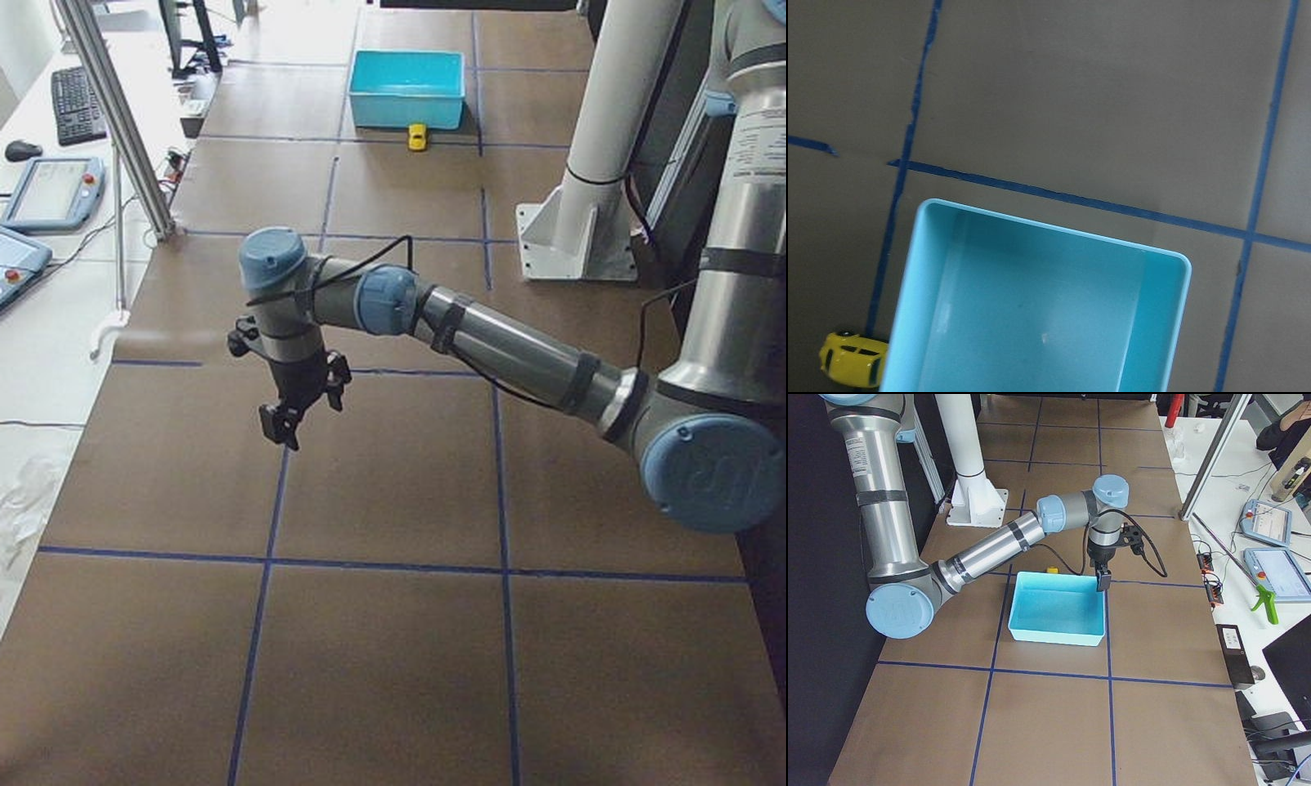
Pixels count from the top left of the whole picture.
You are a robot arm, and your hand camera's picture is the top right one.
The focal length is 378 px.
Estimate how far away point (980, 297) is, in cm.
43.4
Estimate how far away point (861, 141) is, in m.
0.437
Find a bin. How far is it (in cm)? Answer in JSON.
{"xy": [1033, 310], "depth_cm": 43.4}
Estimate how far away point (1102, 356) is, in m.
0.434
